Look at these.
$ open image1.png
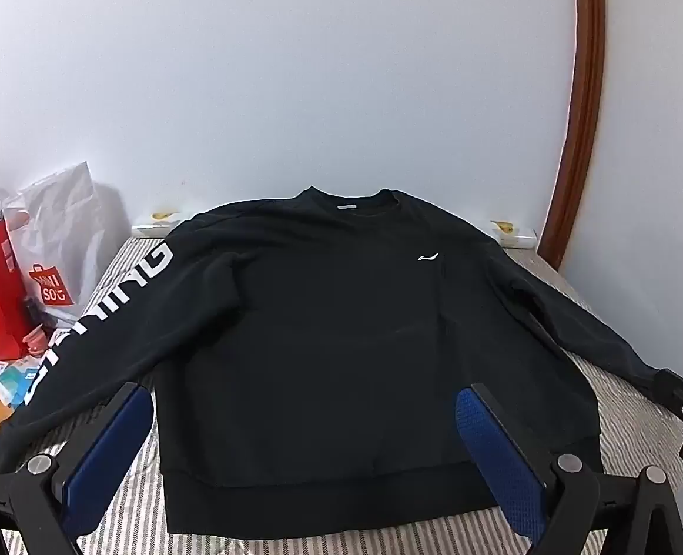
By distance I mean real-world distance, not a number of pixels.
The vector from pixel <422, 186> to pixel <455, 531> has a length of 23.4 inches.
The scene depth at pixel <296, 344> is 16.4 inches.
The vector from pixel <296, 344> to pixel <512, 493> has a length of 14.2 inches.
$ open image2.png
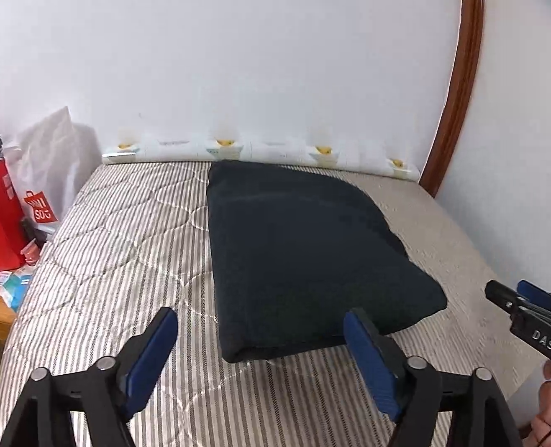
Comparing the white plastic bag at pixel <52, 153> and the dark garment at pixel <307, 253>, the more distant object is the white plastic bag.
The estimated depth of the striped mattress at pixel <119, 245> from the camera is 13.4 inches.
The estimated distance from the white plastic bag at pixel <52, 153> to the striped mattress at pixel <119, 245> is 12.9 inches.
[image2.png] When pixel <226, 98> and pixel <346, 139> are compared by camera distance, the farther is pixel <346, 139>.
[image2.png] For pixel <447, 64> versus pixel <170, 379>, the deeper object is pixel <447, 64>.
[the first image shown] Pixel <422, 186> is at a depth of 27.0 inches.
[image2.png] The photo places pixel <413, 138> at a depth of 27.0 inches.
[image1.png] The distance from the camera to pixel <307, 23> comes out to 19.6 inches.
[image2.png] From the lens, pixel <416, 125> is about 26.0 inches away.
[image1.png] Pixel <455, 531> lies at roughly 9.4 inches from the camera.
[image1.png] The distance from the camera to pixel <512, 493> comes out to 2.8 inches.
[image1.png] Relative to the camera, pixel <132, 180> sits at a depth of 23.4 inches.
